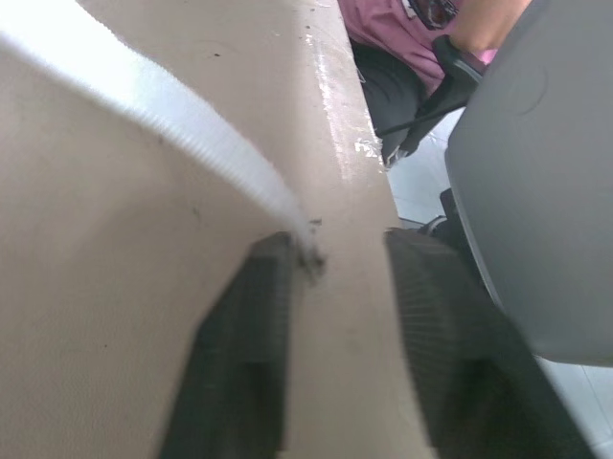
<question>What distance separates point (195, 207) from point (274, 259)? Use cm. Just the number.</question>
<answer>4</answer>
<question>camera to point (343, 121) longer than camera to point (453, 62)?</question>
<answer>no</answer>
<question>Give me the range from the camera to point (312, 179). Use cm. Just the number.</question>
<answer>13</answer>
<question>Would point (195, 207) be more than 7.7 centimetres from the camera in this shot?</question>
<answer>yes</answer>
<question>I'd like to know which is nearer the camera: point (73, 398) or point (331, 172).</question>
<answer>point (73, 398)</answer>
